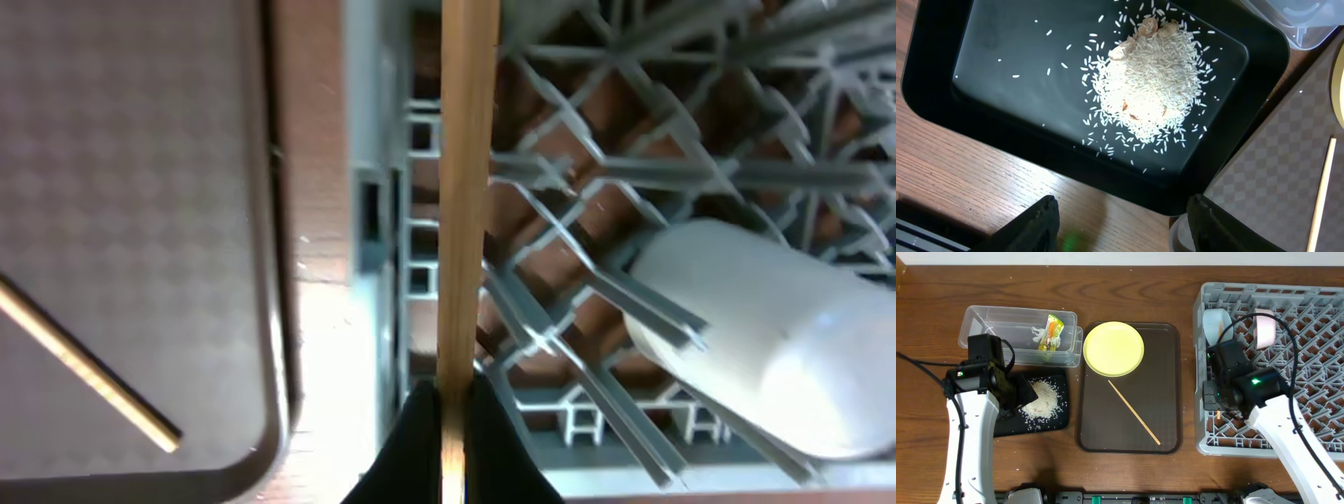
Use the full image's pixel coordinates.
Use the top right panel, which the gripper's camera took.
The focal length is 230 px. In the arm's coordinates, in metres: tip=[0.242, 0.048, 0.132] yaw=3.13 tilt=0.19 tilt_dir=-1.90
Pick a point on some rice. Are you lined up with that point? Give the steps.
Rice: pixel (1148, 77)
Spot straight below the gripper: (1112, 121)
Offset right in the picture ≈ 0.032 m
Offset up in the picture ≈ 0.045 m
Picture right, in the arm's axes = (cos(yaw), sin(yaw)) = (cos(3.13), sin(3.13)) = (-1.000, 0.012)
Picture up, in the arm's axes = (-sin(yaw), cos(yaw)) = (-0.012, -1.000)
Move = offset right * picture right + offset up * picture up = 0.032 * (-1.000, 0.012) + 0.045 * (-0.012, -1.000) = (-0.033, -0.045) m
Target = tip + move = (0.242, 0.048) + (-0.033, -0.045) = (0.209, 0.003) m
Distance to move = sqrt((-0.033)^2 + (-0.045)^2) = 0.056 m
Lined up (within 0.02 m)? 0.056 >= 0.02, so no
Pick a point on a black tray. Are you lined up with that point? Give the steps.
Black tray: pixel (979, 83)
Spot straight below the gripper: (1112, 121)
Offset right in the picture ≈ -0.126 m
Offset up in the picture ≈ 0.039 m
Picture right, in the arm's axes = (cos(yaw), sin(yaw)) = (cos(3.13), sin(3.13)) = (-1.000, 0.012)
Picture up, in the arm's axes = (-sin(yaw), cos(yaw)) = (-0.012, -1.000)
Move = offset right * picture right + offset up * picture up = -0.126 * (-1.000, 0.012) + 0.039 * (-0.012, -1.000) = (0.126, -0.041) m
Target = tip + move = (0.242, 0.048) + (0.126, -0.041) = (0.368, 0.007) m
Distance to move = sqrt(0.126^2 + (-0.041)^2) = 0.133 m
Lined up (within 0.02 m)? 0.133 >= 0.02, so no
